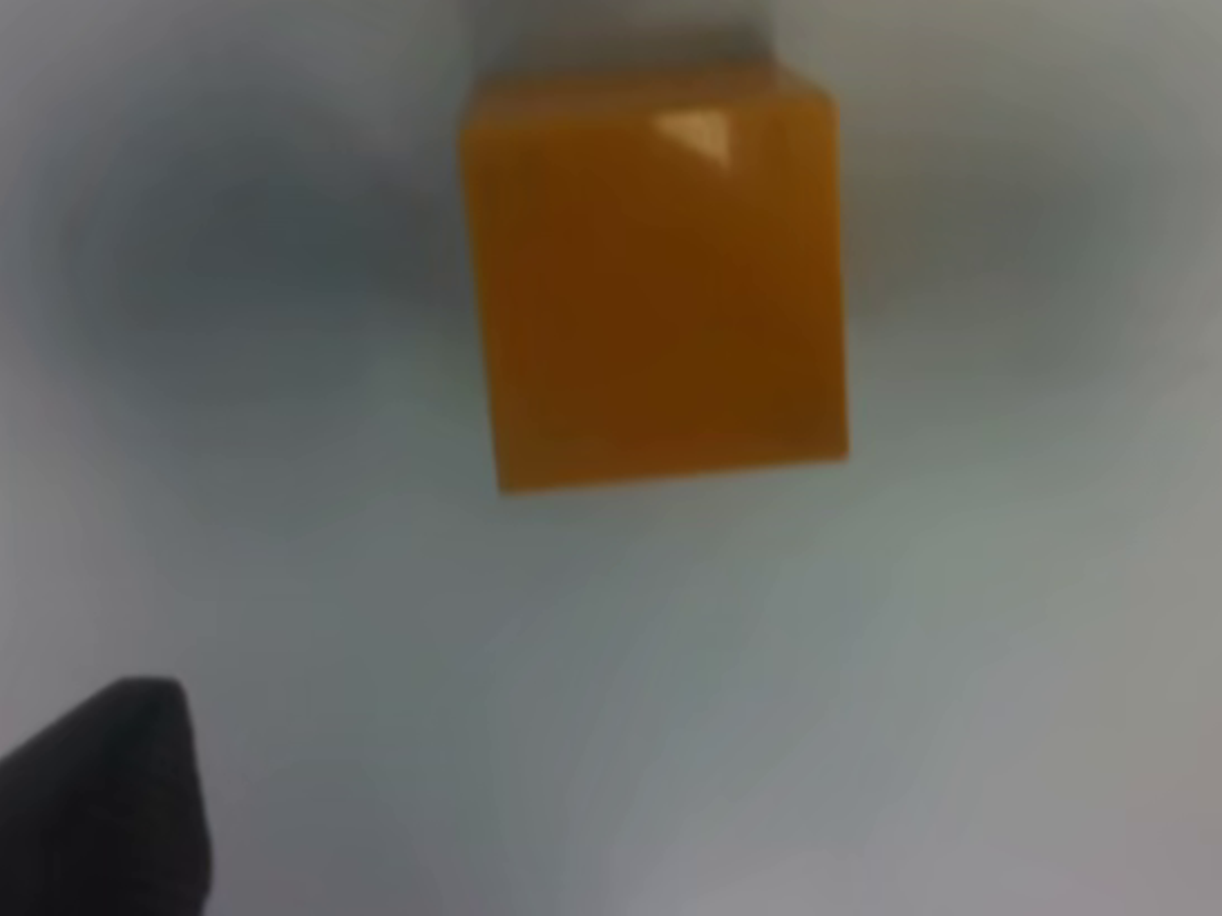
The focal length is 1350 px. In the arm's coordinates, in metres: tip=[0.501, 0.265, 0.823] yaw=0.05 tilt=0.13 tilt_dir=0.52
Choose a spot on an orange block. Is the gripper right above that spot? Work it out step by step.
Orange block: pixel (655, 233)
Going straight down, the gripper lands at: (667, 420)
Offset right in the picture ≈ -0.004 m
Offset up in the picture ≈ 0.037 m
Picture right, in the arm's axes = (cos(yaw), sin(yaw)) = (cos(0.05), sin(0.05)) = (0.999, 0.050)
Picture up, in the arm's axes = (-sin(yaw), cos(yaw)) = (-0.050, 0.999)
Move = offset right × picture right + offset up × picture up = -0.004 × (0.999, 0.050) + 0.037 × (-0.050, 0.999) = (-0.006, 0.037) m
Target = tip + move = (0.501, 0.265) + (-0.006, 0.037) = (0.495, 0.302) m
Distance to move = √((-0.006)² + 0.037²) = 0.037 m
Lined up (within 0.02 m)? 0.037 ≥ 0.02, so no
